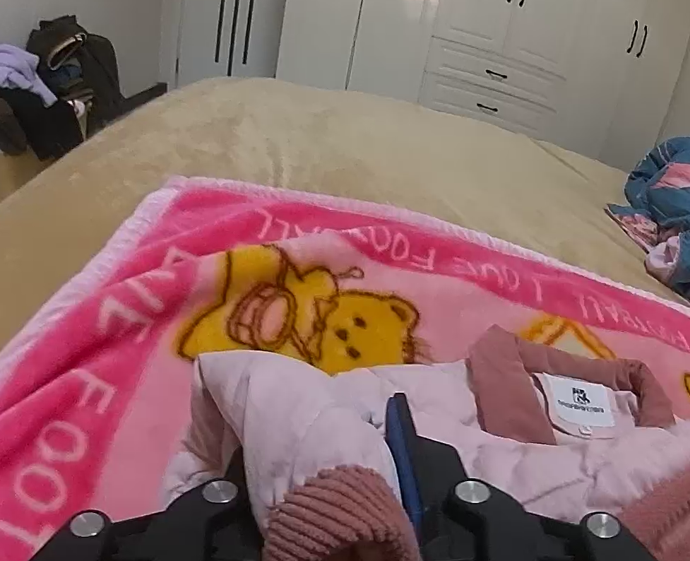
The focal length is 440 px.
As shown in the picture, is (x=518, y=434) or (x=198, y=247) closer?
(x=518, y=434)

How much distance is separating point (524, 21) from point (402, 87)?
81.4 cm

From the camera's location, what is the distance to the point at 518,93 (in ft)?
7.22

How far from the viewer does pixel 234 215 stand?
50.7 cm

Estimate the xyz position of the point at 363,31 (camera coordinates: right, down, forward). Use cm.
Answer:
(10.1, -135.2, 208.5)

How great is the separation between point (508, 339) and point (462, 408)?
0.09 metres

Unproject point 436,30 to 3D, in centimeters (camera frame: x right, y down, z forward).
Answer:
(49.2, -136.3, 204.7)

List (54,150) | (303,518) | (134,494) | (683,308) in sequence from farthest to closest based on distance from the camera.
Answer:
(54,150) > (683,308) > (134,494) > (303,518)

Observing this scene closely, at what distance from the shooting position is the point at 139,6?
219.9cm

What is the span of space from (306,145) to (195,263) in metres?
0.54

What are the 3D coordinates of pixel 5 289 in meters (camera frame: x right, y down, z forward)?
(-0.365, 0.004, 0.364)

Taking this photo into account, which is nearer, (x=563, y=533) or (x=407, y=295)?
(x=563, y=533)

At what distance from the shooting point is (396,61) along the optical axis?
217.2 centimetres

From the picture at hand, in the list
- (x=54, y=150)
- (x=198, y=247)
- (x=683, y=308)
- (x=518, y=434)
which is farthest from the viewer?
(x=54, y=150)

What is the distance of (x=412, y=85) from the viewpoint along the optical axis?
7.382 feet

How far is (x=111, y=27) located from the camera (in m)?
2.00

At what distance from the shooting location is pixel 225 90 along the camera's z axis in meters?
1.16

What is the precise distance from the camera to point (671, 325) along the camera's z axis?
1.780 ft

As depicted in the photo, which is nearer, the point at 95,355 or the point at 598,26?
the point at 95,355

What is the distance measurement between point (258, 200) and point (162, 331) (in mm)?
265

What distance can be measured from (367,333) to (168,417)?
199 millimetres

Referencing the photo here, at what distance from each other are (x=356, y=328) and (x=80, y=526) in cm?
35.6

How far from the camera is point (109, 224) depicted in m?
0.49
